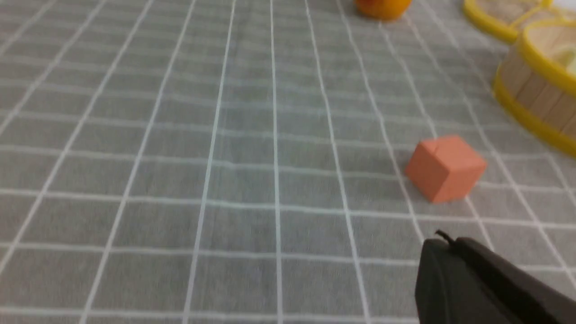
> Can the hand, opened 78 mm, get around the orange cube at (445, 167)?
yep
